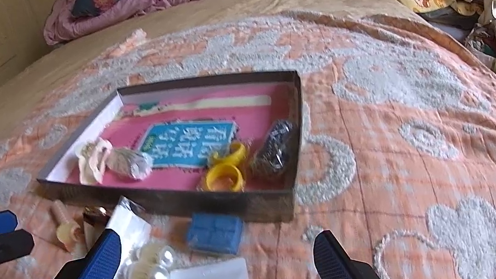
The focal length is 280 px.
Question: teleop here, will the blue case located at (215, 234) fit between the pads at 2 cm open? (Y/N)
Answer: N

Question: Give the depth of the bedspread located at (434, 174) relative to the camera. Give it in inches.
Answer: about 8.6 in

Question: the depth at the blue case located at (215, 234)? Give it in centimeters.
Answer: about 22.2 cm

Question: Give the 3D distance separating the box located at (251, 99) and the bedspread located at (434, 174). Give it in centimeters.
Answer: about 26.3 cm

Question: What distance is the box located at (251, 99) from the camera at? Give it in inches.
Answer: about 15.6 in

